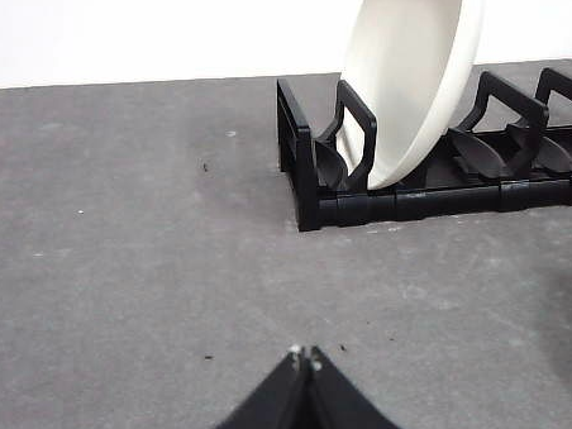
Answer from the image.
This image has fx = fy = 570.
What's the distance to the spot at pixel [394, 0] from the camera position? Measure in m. Approx. 0.458 meters.
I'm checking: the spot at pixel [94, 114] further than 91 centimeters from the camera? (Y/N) N.
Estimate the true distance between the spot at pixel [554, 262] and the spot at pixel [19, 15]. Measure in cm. Approx. 63.4 centimeters.
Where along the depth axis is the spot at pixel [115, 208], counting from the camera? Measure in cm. Approx. 45.1 centimeters.
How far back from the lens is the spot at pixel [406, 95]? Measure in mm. Approx. 419 millimeters.
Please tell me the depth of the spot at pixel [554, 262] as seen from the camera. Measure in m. Approx. 0.376 meters.
